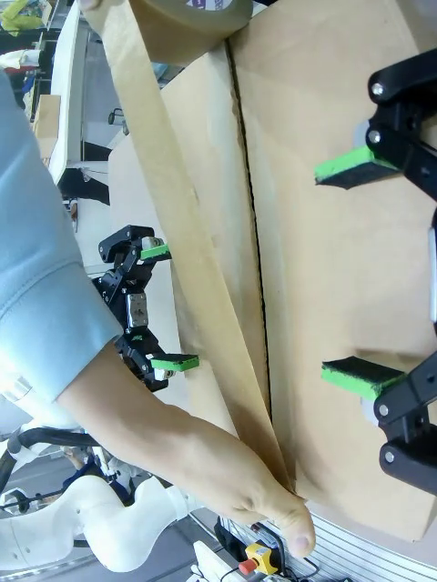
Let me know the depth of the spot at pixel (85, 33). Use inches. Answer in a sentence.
Along the camera's viewing axis, the spot at pixel (85, 33) is 32.0 in out.
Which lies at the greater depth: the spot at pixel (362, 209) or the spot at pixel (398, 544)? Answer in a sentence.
Between the spot at pixel (398, 544) and the spot at pixel (362, 209), the one that lies farther from the camera is the spot at pixel (398, 544).
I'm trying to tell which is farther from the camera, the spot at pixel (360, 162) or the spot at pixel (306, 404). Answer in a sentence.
In terms of distance to the camera, between the spot at pixel (360, 162) and the spot at pixel (306, 404) the larger belongs to the spot at pixel (306, 404).
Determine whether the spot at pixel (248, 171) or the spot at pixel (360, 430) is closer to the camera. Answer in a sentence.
Between the spot at pixel (248, 171) and the spot at pixel (360, 430), the lens is nearest to the spot at pixel (360, 430).
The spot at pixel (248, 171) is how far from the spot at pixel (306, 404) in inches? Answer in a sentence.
The spot at pixel (306, 404) and the spot at pixel (248, 171) sit about 7.0 in from each other.
